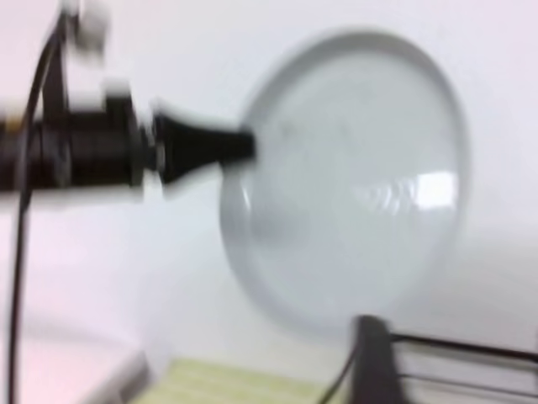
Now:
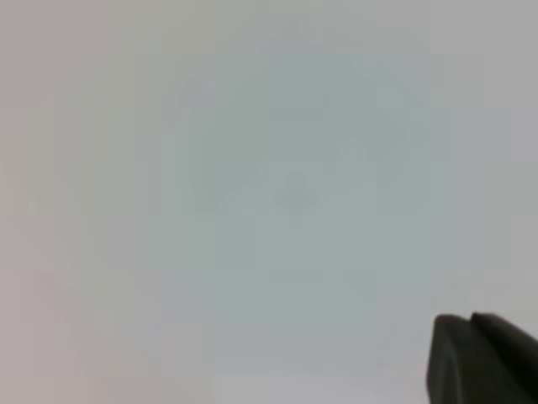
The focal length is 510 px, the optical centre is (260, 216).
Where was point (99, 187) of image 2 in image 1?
out of view
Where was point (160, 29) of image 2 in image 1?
out of view
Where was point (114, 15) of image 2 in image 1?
out of view
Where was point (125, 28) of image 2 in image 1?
out of view
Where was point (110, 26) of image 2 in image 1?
out of view
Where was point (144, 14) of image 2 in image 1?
out of view
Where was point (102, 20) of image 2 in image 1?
out of view
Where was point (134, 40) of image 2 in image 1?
out of view
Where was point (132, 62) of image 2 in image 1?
out of view
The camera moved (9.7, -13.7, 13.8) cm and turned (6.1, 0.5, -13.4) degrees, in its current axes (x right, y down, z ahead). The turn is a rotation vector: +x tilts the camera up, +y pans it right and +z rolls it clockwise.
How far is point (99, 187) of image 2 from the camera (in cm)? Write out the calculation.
Match in image 1: out of view, so can't triangulate
Depth by eye ≈ 31.2 cm
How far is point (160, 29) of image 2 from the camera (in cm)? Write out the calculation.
Match in image 1: out of view, so can't triangulate
Depth by eye ≈ 28.6 cm
